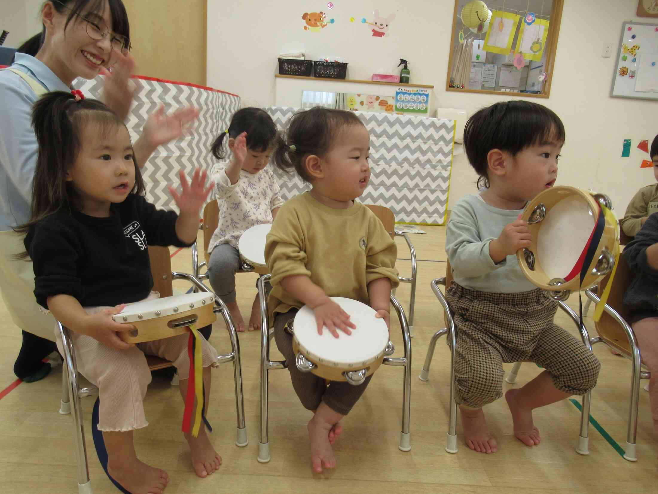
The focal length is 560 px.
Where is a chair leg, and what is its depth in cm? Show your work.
Pixel: (263, 375)
Endpoints: (263, 276), (264, 462)
Size in the image = sqrt((264 - 263)^2 + (462 - 276)^2) = 186 px
True size ≈ 33.0 cm
Distance from the camera = focal length * true size / size in the image = 560 * 33.0 / 186 = 99.4 cm
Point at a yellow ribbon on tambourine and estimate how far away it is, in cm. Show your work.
Pixel: (616, 261)
Endpoints: (598, 321), (614, 214)
Size in the image = sqrt((614 - 598)^2 + (321 - 214)^2) = 108 px
True size ≈ 17.8 cm
Distance from the camera = focal length * true size / size in the image = 560 * 17.8 / 108 = 92.3 cm
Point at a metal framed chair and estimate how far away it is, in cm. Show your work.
Pixel: (622, 344)
Endpoints: (620, 255), (636, 459)
Size in the image = sqrt((636 - 620)^2 + (459 - 255)^2) = 205 px
True size ≈ 40.0 cm
Distance from the camera = focal length * true size / size in the image = 560 * 40.0 / 205 = 109.3 cm
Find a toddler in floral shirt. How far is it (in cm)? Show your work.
Pixel: (241, 201)
Endpoints: (237, 329), (251, 108)
Size in the image = sqrt((251 - 237)^2 + (329 - 108)^2) = 221 px
True size ≈ 58.1 cm
Distance from the camera = focal length * true size / size in the image = 560 * 58.1 / 221 = 147.2 cm
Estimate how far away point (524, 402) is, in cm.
108.0
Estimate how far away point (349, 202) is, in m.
1.049
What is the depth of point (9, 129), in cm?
95.4
